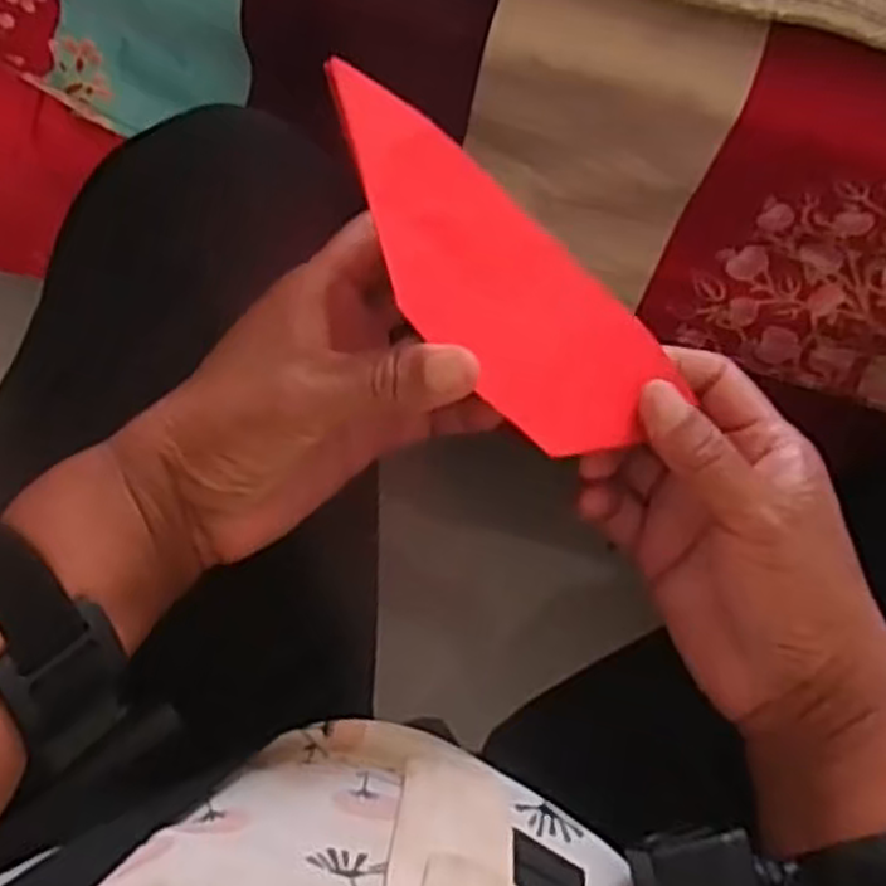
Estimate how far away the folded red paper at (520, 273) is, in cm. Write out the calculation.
Edge pixels: (351, 66), (688, 400)
True span ≈ 15.3 cm
Span in pixels = √((688 - 351)² + (400 - 66)²) = 474 px
Focal length ≈ 990 px
Distance from the camera = focal length × true span / span in pixels = 990 × 15.3 / 474 = 32.0 cm
